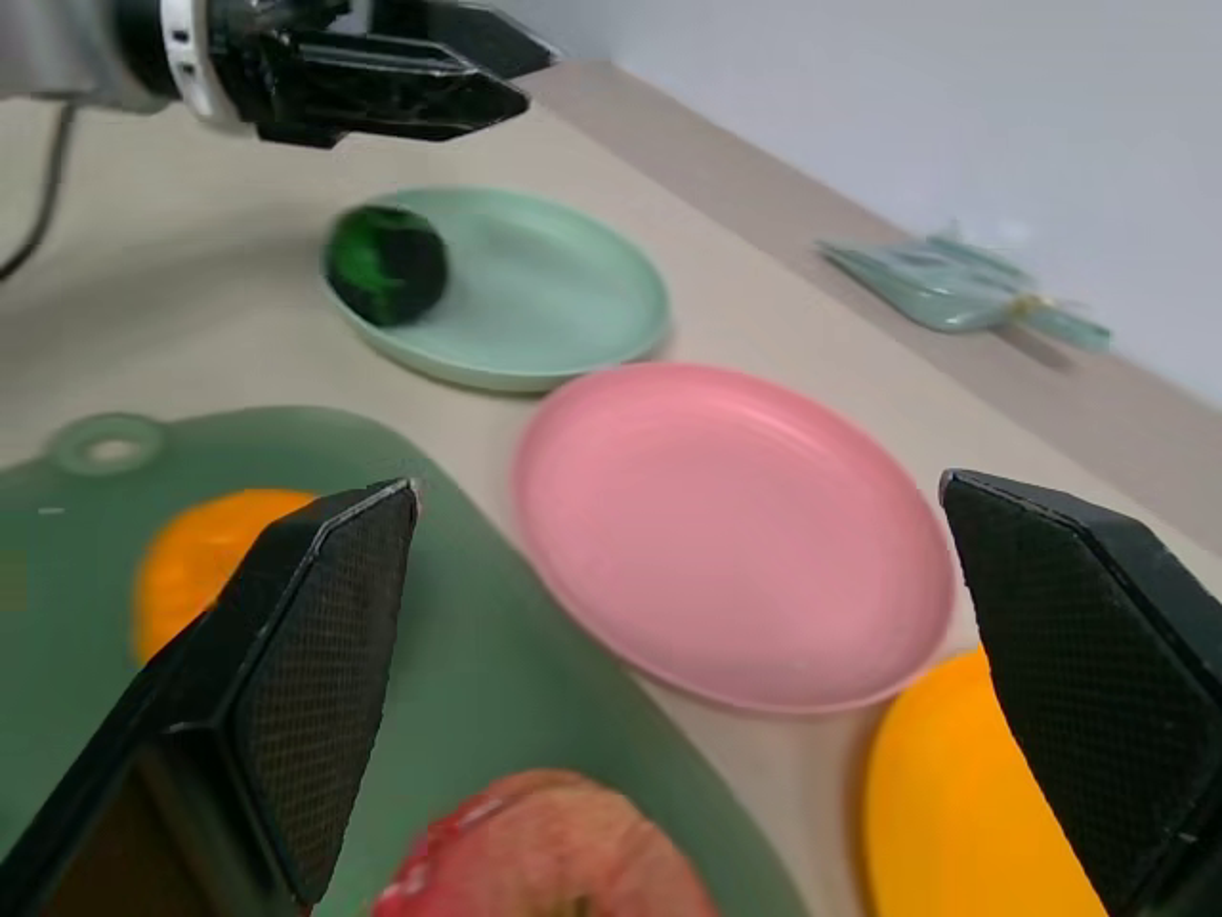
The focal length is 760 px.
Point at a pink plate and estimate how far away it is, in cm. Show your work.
Pixel: (736, 537)
Edge pixels: (516, 451), (947, 624)
Size in pixels = √((947 - 516)² + (624 - 451)²) = 464 px
True size ≈ 19.9 cm
Depth = focal length · true size / size in pixels = 760 · 19.9 / 464 = 32.6 cm
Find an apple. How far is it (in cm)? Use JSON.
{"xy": [556, 849], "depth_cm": 17.0}
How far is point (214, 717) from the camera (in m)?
0.06
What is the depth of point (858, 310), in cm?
53.9
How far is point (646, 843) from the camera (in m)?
0.18
